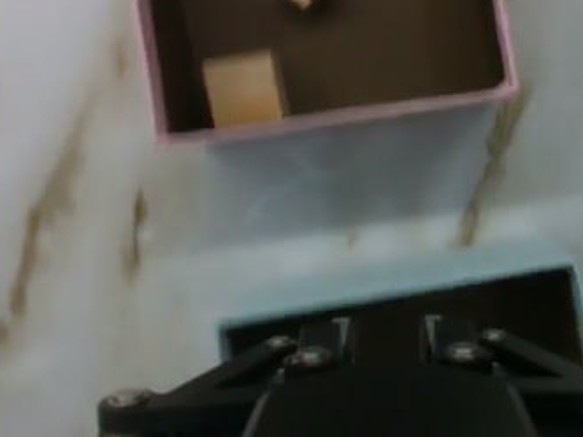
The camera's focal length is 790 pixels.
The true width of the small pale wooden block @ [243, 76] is 3 centimetres.
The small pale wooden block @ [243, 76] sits 35 centimetres from the camera.
